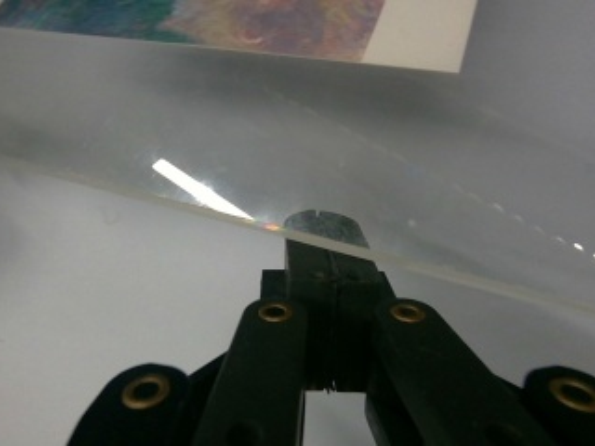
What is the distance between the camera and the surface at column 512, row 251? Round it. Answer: Close to 12 centimeters.
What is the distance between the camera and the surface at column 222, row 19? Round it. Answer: Close to 22 centimeters.
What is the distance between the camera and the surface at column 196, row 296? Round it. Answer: Close to 16 centimeters.
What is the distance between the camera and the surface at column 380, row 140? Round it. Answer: Close to 15 centimeters.
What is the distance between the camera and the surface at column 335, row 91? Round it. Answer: Close to 17 centimeters.
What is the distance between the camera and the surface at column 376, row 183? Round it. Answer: Close to 15 centimeters.
